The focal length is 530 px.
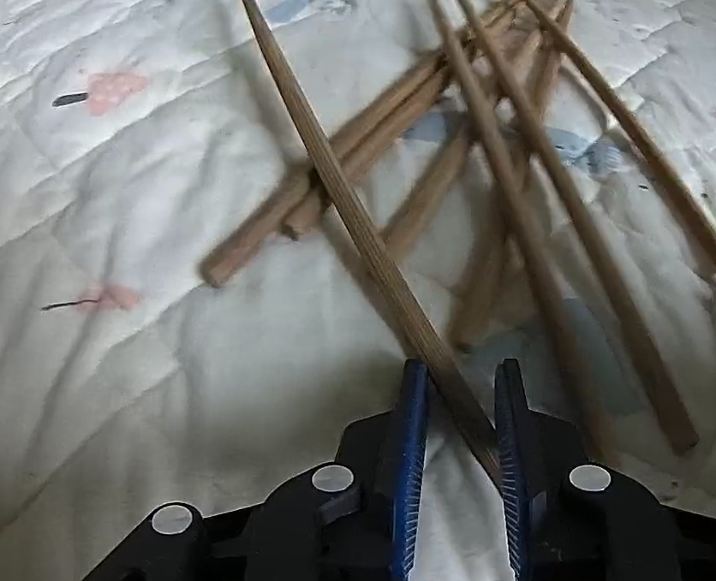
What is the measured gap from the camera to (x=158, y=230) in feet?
0.48

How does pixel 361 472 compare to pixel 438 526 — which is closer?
pixel 361 472

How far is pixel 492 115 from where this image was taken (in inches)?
7.09

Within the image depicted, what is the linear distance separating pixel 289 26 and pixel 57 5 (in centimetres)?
13.7

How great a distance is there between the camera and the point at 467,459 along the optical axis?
0.12 meters

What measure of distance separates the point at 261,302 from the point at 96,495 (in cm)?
6.6

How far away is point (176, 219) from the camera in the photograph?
0.15 meters

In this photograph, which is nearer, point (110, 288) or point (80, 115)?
point (110, 288)

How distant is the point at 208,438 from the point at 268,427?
0.01 m

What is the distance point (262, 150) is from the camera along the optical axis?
16.8 centimetres

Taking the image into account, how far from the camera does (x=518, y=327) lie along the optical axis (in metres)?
0.14

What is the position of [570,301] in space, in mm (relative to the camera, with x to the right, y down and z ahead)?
(61, 4, 143)

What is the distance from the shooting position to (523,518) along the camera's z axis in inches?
2.82

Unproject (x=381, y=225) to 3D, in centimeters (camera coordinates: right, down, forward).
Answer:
(0.7, -1.9, 15.5)

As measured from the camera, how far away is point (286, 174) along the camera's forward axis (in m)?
0.16

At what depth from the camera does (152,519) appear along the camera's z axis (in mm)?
72

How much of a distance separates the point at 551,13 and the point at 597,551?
26.4 cm

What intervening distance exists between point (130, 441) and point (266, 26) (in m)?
0.17

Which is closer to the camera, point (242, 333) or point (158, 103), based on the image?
point (242, 333)

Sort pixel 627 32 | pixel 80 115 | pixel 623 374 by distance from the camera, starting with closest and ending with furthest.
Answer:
pixel 623 374 < pixel 80 115 < pixel 627 32

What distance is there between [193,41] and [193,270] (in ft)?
0.39

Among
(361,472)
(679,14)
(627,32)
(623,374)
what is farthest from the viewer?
(679,14)

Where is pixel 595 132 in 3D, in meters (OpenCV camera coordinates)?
(0.095, -0.064, 0.192)
